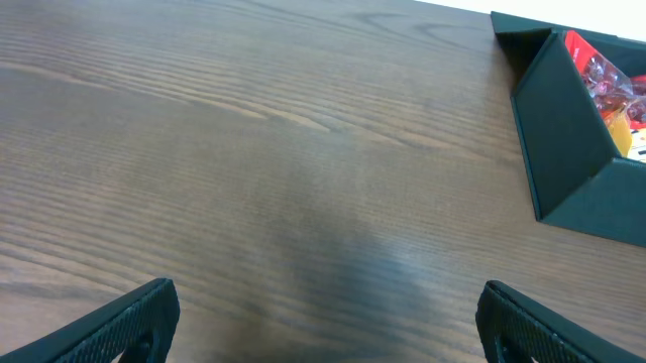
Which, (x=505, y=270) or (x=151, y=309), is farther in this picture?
(x=505, y=270)

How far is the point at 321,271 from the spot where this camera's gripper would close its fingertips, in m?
0.131

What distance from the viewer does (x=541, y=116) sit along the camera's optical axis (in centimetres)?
29.9

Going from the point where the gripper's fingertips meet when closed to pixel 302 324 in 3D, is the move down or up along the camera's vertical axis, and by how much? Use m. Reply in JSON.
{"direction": "down", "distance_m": 0.054}

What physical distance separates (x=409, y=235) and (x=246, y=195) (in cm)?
12.9

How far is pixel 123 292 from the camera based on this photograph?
0.661 feet

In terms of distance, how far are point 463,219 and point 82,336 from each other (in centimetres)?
25.6

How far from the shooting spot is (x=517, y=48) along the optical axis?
0.452 meters

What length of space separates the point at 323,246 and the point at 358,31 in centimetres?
32.4

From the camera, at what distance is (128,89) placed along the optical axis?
318 mm

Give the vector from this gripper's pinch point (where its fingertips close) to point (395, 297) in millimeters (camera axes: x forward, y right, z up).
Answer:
(122, 47, -43)

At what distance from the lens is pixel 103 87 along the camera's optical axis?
316 mm

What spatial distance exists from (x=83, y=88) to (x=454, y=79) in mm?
396

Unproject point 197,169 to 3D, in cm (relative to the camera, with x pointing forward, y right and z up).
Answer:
(26.6, -10.5, 1.0)

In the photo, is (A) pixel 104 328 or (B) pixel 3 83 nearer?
(A) pixel 104 328

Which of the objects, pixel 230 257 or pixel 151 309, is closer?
pixel 151 309

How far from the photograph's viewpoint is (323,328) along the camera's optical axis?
0.201 metres

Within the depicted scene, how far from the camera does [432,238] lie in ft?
0.816

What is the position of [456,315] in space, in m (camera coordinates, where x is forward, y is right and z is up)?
(0.214, 0.086, -0.087)

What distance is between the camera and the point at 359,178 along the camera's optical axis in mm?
278

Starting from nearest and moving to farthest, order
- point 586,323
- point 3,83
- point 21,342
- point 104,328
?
point 104,328, point 21,342, point 586,323, point 3,83

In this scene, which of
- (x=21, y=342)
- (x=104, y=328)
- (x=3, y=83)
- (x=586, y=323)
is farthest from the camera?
(x=3, y=83)

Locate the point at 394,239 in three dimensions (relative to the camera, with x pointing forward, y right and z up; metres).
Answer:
(0.245, 0.051, -0.043)

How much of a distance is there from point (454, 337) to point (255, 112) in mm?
248

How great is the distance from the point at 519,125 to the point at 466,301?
21.3 centimetres

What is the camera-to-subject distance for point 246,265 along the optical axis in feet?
0.724

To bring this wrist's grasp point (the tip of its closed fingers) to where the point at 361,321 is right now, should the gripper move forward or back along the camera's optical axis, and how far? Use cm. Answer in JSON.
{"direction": "forward", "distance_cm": 11.1}
